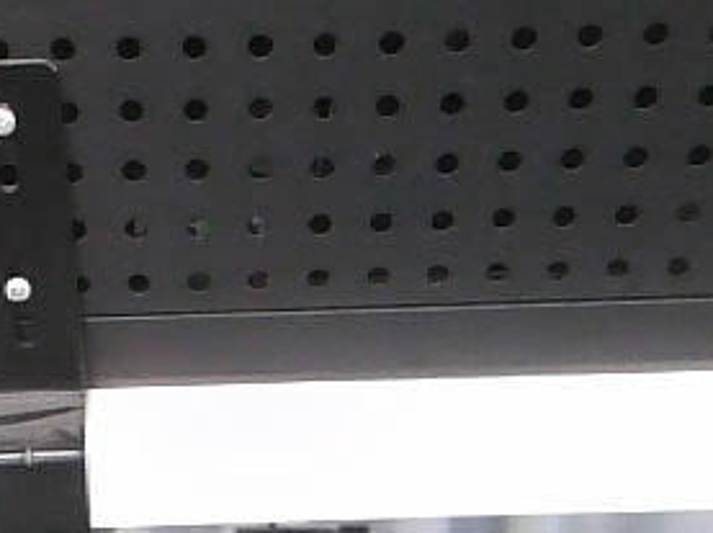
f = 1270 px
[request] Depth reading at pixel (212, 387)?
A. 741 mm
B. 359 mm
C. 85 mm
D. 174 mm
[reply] B
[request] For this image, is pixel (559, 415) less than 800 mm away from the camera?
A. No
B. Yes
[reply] B
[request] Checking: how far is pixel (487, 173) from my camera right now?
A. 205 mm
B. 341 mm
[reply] B
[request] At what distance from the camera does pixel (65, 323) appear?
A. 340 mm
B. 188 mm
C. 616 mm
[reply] A
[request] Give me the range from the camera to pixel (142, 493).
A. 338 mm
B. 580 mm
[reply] A
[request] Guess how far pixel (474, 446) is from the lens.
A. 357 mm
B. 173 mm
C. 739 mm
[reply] A
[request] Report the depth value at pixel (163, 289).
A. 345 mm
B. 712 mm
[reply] A
